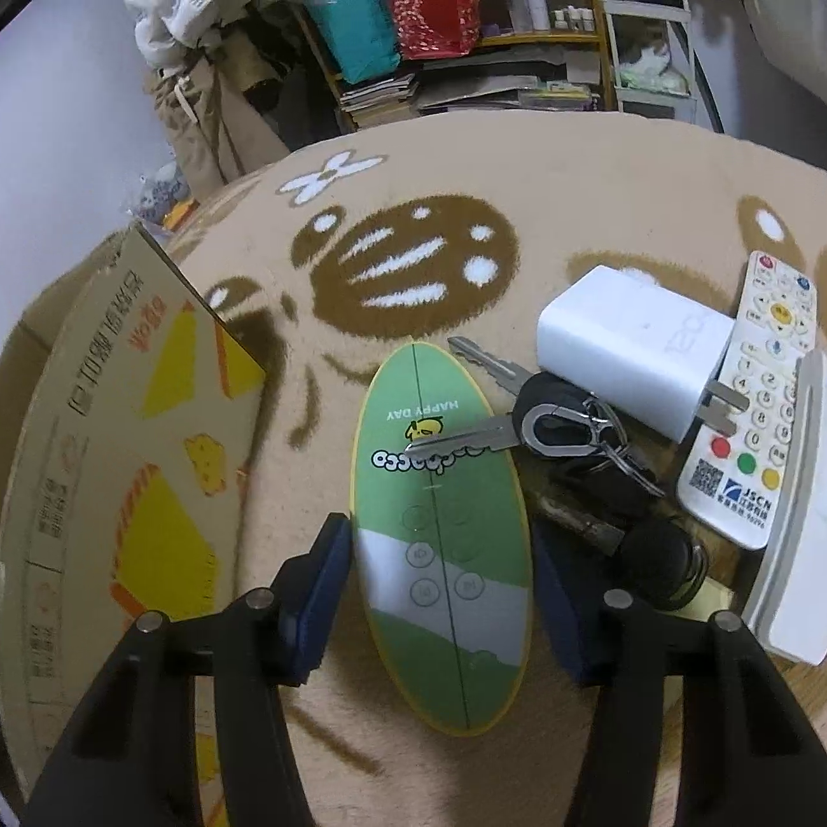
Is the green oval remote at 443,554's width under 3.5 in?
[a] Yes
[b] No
a
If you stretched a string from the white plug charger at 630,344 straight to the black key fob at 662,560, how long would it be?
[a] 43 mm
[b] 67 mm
b
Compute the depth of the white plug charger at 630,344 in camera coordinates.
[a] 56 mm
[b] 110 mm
b
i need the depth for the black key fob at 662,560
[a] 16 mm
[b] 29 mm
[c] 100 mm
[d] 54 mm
c
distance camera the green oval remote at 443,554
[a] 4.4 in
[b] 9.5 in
a
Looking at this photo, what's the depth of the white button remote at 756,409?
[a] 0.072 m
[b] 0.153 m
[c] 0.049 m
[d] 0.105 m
d
